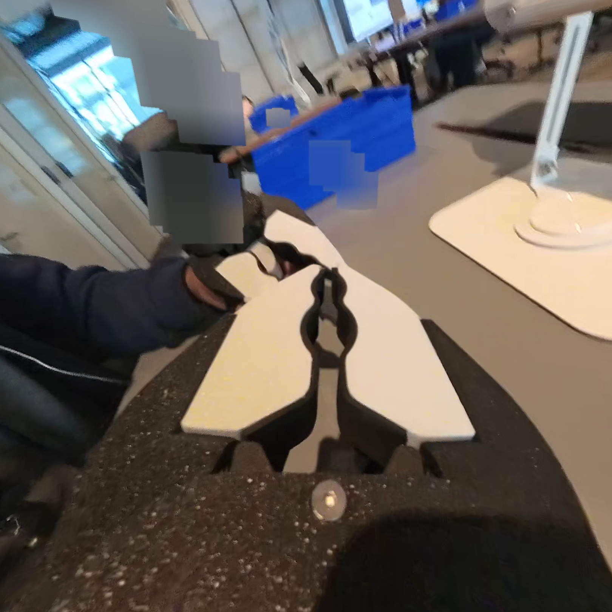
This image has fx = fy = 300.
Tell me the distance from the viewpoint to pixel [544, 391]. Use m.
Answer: The estimated depth of pixel [544, 391] from the camera is 0.170 metres.
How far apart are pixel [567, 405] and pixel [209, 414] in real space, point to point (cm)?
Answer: The straight-line distance between pixel [567, 405] and pixel [209, 414] is 19.0 centimetres.
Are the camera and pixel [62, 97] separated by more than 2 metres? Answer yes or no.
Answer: Yes
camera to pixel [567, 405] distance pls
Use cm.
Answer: Looking through the camera, pixel [567, 405] is about 16.0 centimetres away.
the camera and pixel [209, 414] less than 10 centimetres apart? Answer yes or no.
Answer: Yes
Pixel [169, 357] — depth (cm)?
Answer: Pixel [169, 357] is at a depth of 39.0 centimetres.
